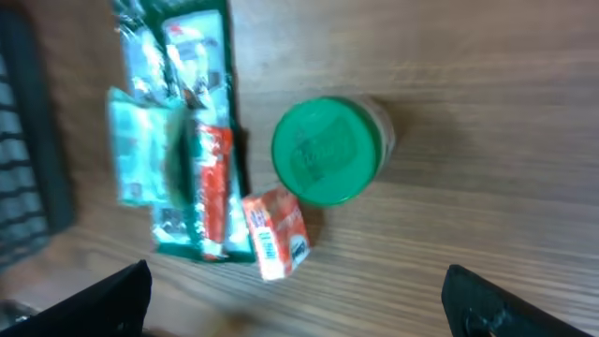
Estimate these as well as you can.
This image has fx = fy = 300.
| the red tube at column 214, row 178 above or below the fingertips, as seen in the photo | above |
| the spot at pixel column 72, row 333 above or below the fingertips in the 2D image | below |
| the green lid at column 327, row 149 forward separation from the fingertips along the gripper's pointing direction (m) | 0.093 |
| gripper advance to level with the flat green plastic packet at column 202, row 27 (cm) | 23.1 |
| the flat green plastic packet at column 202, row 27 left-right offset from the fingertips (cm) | 8.7 to the left |
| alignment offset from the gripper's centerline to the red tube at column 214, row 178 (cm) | 8.1 to the left / 6.2 down |
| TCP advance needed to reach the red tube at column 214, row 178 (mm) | 193 |
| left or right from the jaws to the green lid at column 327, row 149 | right |
